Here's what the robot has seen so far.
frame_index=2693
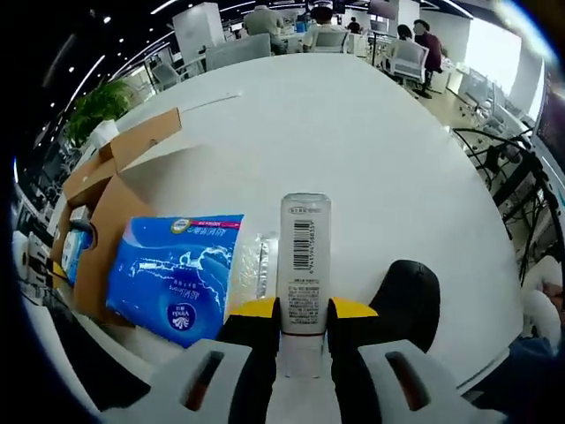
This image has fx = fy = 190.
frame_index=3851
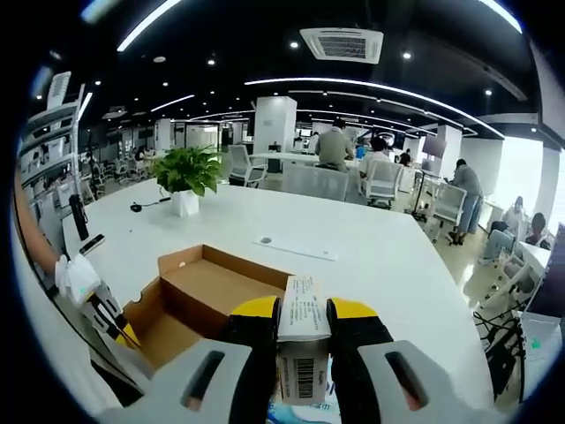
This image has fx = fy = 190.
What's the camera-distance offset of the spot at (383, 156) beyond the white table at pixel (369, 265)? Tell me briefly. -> Something like 1.773 m.
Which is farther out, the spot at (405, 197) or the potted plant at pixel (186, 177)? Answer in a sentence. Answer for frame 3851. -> The spot at (405, 197) is further.
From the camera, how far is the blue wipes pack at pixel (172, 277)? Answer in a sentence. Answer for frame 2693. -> It's 0.092 m away.
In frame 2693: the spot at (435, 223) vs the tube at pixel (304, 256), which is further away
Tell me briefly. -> The spot at (435, 223), by depth.
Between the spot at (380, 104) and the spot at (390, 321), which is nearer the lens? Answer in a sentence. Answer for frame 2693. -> The spot at (390, 321) is nearer.
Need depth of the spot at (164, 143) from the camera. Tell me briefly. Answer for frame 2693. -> 0.309 m, roughly.
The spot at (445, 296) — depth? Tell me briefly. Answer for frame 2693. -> Maybe 0.123 m.
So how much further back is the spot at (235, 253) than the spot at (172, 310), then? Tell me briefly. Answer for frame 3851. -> 0.252 m behind.
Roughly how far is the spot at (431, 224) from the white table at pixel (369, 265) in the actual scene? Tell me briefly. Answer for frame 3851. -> Estimated: 3.099 m.
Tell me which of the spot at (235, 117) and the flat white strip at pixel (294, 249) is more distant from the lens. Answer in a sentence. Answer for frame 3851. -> The spot at (235, 117) is the more distant one.
